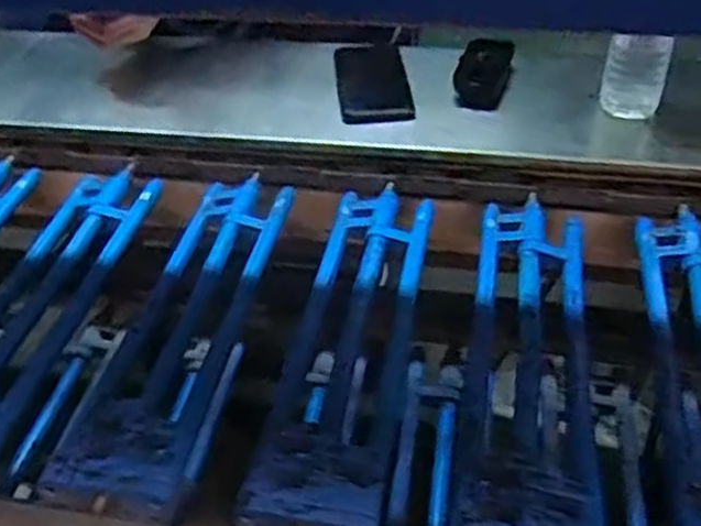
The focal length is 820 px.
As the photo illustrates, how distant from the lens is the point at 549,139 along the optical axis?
34.74 inches

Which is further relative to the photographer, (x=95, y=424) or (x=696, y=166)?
(x=696, y=166)

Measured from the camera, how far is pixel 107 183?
848mm

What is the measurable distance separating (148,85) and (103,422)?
1.677 ft

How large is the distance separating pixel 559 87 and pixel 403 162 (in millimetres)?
201

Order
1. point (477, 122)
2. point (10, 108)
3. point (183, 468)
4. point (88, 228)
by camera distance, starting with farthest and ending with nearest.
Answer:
1. point (10, 108)
2. point (477, 122)
3. point (88, 228)
4. point (183, 468)

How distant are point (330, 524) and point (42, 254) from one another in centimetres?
40.2

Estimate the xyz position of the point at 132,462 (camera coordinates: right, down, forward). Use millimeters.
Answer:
(-155, 142, 577)

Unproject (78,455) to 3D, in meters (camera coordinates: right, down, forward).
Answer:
(-0.192, 0.136, 0.573)

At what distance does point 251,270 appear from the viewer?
741 millimetres

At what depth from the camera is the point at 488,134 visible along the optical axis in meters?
0.891

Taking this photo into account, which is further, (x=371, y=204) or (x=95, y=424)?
(x=371, y=204)

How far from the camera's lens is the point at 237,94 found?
3.068 ft

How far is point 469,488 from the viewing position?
55.6 centimetres

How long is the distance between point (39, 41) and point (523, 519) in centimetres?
86.8

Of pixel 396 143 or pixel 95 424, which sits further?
pixel 396 143

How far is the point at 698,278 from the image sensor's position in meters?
0.720

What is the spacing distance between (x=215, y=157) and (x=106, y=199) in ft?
0.416

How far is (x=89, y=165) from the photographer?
900 millimetres

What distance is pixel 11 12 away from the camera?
104.5 centimetres

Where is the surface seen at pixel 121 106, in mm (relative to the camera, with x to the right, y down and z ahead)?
(-273, -187, 969)

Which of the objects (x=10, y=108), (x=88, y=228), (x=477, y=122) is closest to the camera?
(x=88, y=228)

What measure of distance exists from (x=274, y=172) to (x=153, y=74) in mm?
246
